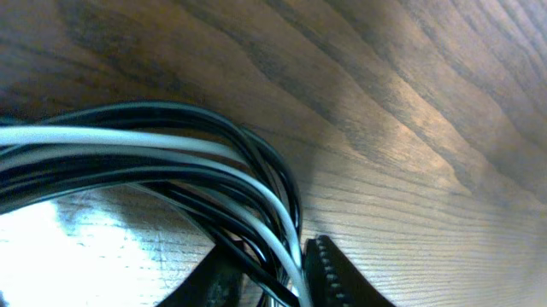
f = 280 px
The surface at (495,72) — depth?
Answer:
~13.6 cm.
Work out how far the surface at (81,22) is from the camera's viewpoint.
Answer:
~6.2 cm.
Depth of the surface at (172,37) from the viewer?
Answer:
~7.1 cm.
